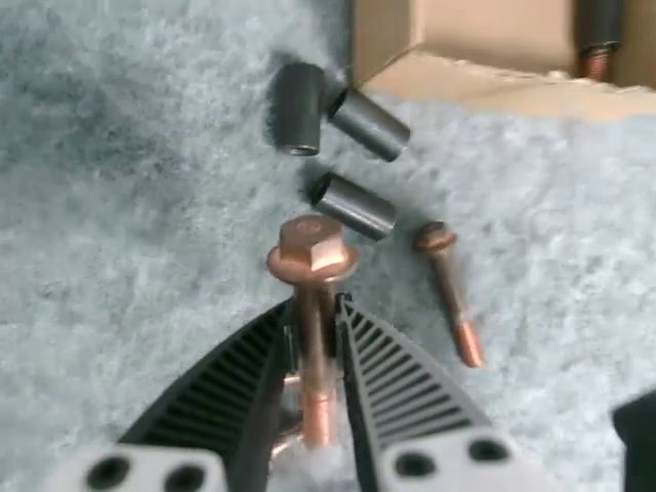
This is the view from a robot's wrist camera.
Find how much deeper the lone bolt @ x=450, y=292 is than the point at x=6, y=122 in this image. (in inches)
approx. 2.2 in
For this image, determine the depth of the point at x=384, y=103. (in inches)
approx. 8.4 in
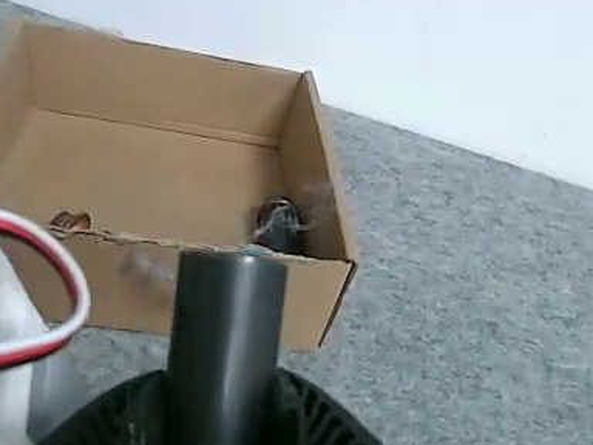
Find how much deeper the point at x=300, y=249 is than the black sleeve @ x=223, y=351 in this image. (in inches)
approx. 7.4 in
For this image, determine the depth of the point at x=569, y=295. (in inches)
approx. 14.3 in
